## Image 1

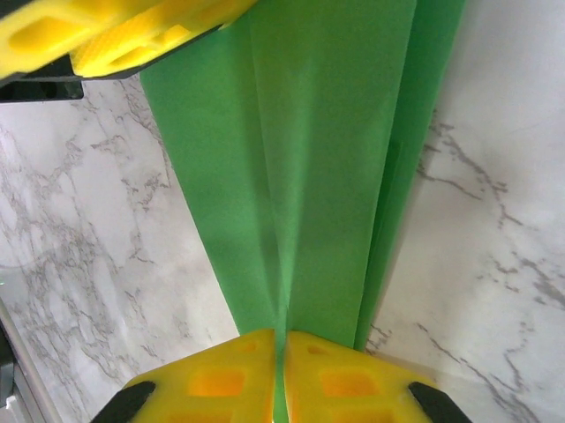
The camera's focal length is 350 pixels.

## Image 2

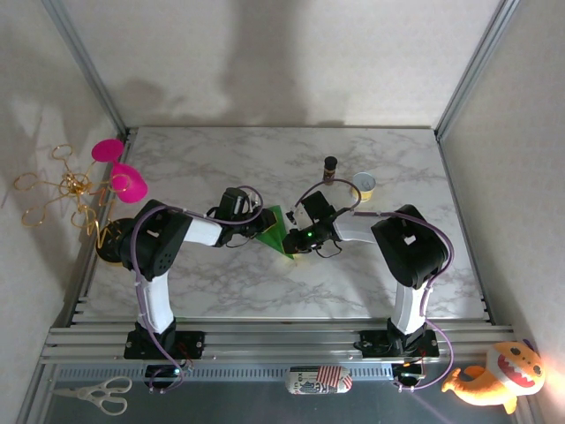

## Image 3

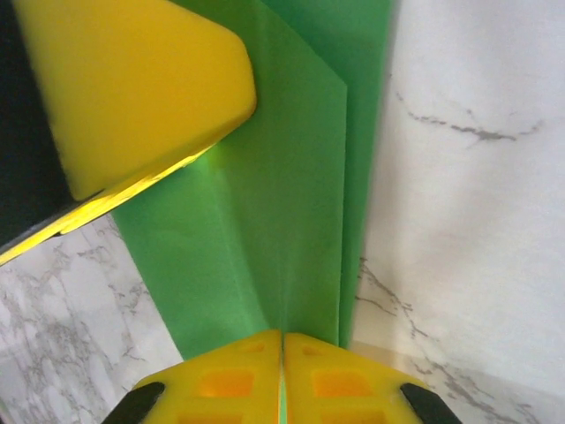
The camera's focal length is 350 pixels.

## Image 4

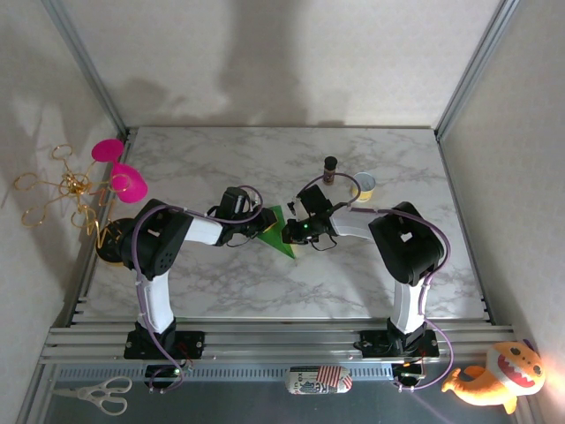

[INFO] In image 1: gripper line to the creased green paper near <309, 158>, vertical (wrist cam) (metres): up 0.05
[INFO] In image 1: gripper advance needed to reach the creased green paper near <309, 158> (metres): 0.01
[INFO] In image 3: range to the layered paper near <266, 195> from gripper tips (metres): 0.04
